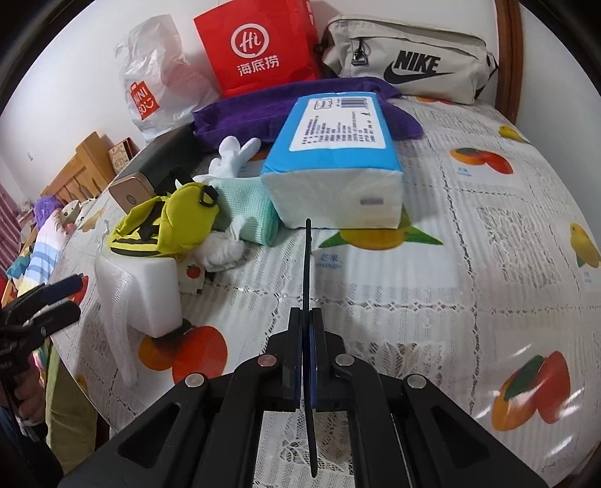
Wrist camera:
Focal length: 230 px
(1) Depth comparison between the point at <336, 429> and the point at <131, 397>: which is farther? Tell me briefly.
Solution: The farther one is the point at <131, 397>.
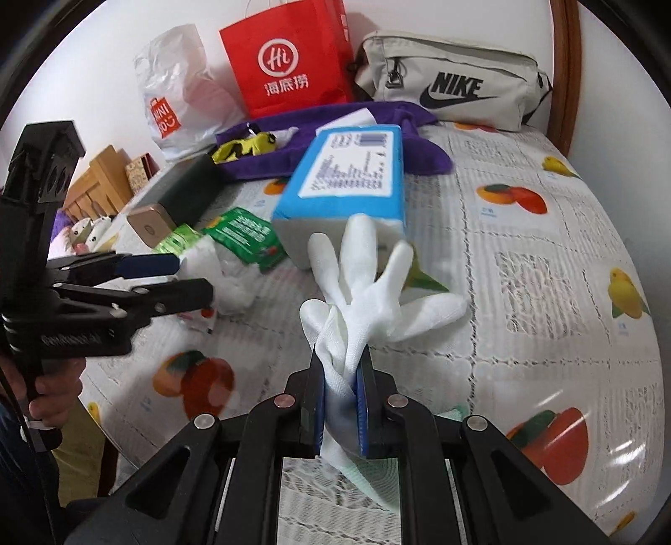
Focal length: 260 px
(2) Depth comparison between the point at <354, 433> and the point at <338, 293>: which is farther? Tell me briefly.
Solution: The farther one is the point at <338, 293>.
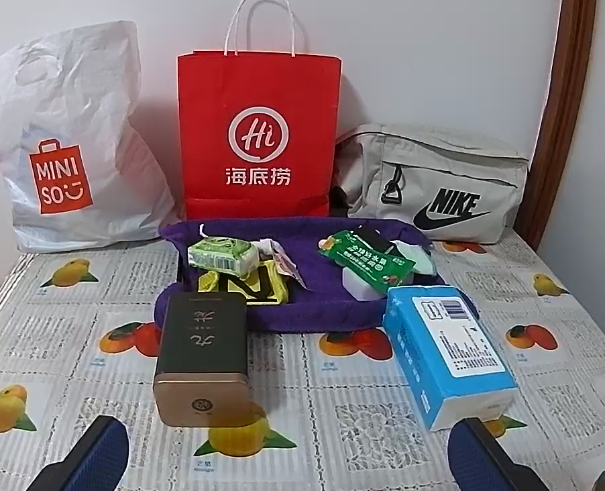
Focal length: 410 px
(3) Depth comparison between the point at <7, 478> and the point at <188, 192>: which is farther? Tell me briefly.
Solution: The farther one is the point at <188, 192>.
